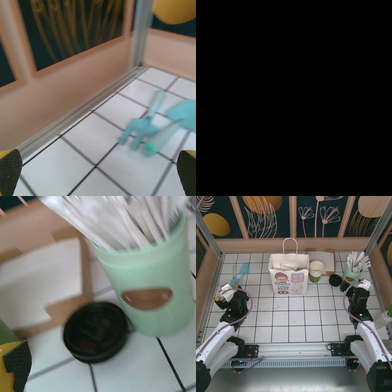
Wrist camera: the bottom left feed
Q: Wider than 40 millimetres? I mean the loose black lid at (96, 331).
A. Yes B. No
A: A
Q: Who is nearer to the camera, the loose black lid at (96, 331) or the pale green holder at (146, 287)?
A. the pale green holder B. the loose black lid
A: A
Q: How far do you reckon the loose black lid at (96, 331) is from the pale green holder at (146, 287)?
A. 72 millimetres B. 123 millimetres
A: B
